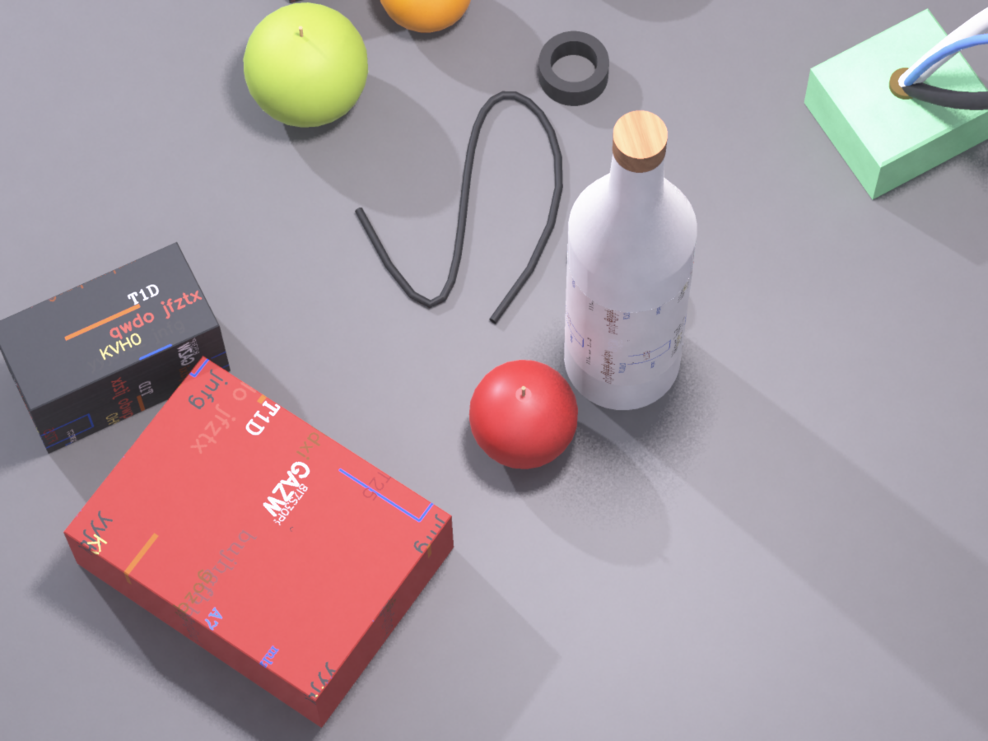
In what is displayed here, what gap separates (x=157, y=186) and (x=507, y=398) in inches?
11.96

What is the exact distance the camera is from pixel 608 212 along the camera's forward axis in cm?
157.4

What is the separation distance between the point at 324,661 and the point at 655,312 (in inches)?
11.35

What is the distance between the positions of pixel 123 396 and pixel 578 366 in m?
0.290

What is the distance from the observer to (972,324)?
5.889 feet

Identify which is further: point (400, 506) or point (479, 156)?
point (479, 156)

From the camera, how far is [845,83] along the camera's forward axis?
181.2 cm

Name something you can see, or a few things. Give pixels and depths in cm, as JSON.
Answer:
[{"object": "box", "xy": [110, 346], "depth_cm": 171.6}]

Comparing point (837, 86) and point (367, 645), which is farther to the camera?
point (837, 86)

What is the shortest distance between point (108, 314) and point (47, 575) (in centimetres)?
16.9

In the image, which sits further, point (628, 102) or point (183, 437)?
point (628, 102)

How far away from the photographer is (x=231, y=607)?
5.447ft

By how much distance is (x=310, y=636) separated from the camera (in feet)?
5.422

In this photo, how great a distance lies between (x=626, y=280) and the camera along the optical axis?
160.0cm

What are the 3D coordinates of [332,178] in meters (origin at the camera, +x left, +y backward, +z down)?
(0.109, -1.843, -0.129)

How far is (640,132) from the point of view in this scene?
151.3cm

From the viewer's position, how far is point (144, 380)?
5.703 feet

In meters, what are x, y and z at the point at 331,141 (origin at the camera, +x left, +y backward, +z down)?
(0.110, -1.854, -0.155)
